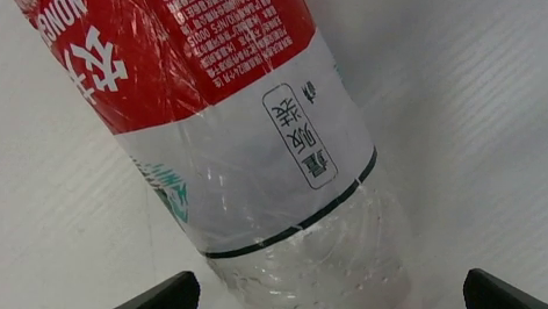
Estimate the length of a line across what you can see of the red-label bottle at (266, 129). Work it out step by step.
True span ≈ 5.6 cm
Edges: (164, 204), (339, 77)
Apparent span = sqrt((339 - 164)^2 + (204 - 77)^2) = 216 px
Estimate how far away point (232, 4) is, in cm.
9.6
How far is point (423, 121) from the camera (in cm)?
16.4
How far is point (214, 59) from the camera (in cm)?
9.8
